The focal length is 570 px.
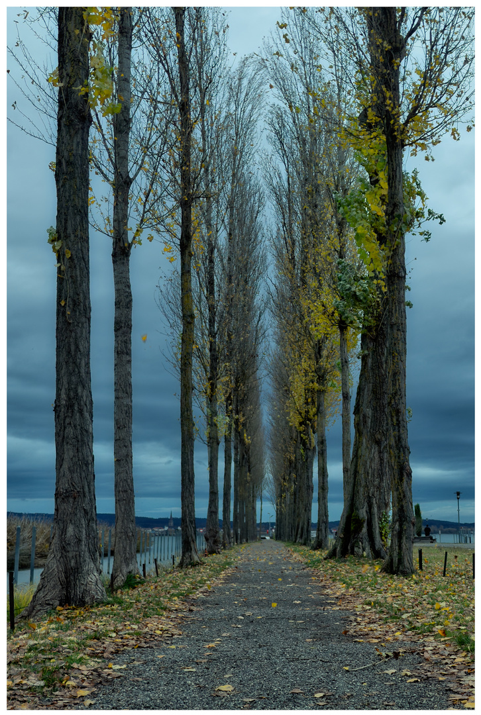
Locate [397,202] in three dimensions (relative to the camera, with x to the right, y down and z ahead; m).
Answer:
(2.93, -2.89, 10.64)

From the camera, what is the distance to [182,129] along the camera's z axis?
14.7m

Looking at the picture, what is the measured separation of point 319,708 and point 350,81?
37.5ft

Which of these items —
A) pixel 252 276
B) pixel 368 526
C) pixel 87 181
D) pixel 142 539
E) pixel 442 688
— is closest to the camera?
pixel 442 688

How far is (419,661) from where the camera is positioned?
4715 mm

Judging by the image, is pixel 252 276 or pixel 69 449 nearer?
pixel 69 449

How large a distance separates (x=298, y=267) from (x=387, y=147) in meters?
11.8

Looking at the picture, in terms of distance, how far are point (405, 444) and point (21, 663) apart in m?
7.43

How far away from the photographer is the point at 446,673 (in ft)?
14.1

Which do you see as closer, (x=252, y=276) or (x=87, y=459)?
(x=87, y=459)

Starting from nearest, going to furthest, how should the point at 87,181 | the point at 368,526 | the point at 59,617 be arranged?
the point at 59,617 < the point at 87,181 < the point at 368,526

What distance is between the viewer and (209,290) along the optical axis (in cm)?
2031

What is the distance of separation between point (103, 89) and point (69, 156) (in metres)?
1.24

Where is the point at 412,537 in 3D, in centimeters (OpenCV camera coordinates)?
(309, 324, 1022)

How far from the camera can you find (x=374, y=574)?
1056 cm

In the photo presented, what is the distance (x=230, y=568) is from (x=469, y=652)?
11.0 meters

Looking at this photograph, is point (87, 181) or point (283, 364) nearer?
point (87, 181)

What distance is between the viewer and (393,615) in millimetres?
6520

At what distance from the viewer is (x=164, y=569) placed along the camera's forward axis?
1565cm

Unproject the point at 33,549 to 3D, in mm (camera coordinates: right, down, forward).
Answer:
(-4417, 4092, 12133)

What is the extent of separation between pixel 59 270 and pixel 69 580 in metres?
3.96

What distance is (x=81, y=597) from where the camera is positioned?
22.8 ft

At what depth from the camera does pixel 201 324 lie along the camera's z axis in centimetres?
2103
